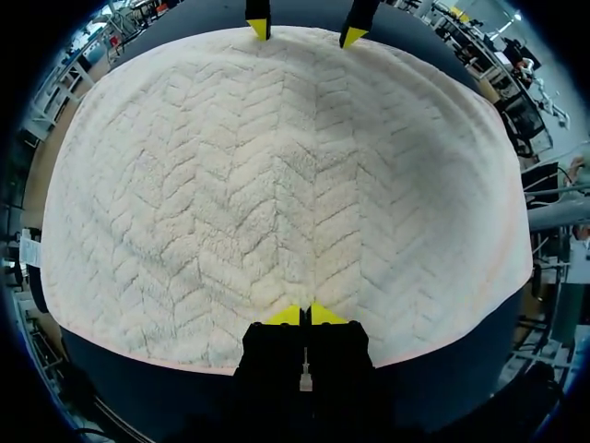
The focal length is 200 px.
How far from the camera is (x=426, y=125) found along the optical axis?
126 mm

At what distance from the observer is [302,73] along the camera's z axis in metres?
0.11

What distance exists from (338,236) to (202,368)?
0.12m

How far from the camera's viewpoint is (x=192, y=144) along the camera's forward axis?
0.10 m

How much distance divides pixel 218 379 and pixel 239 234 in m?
0.09

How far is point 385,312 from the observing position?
107mm

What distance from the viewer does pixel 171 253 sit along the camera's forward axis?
0.10 m

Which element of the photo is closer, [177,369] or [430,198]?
[177,369]

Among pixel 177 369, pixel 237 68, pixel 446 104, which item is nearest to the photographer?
pixel 177 369

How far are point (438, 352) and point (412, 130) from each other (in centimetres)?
18.7

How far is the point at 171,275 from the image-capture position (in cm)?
9.5

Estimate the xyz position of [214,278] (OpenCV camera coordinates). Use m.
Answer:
(-0.049, 0.028, 0.098)

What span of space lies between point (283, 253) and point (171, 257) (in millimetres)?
67

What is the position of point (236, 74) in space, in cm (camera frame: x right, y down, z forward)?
(-5.0, -11.7, 10.8)

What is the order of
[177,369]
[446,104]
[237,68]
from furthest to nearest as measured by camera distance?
[446,104], [237,68], [177,369]

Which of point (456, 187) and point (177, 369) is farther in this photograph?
point (456, 187)

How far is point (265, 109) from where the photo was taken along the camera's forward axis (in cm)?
10.8

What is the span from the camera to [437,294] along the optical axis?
114mm

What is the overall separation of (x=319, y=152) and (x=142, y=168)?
0.387ft

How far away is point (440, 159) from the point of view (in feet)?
0.41

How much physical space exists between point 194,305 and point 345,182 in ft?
0.38

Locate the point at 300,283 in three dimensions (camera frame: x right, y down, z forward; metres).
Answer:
(-0.001, 0.030, 0.104)

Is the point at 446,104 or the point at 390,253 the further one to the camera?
the point at 446,104
